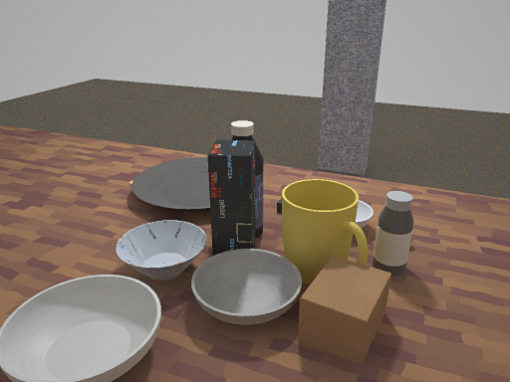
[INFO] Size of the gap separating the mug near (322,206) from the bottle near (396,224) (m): 0.031
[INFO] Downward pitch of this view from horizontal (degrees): 25
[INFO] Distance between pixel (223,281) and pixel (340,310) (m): 0.167
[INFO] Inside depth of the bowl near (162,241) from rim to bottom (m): 0.034
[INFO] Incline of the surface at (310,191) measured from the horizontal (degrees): 89
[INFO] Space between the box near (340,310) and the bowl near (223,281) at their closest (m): 0.014
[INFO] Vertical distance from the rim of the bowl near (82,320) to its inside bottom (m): 0.036
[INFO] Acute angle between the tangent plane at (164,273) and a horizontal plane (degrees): 52
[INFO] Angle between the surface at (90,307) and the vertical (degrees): 56
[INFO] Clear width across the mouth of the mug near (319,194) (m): 0.085
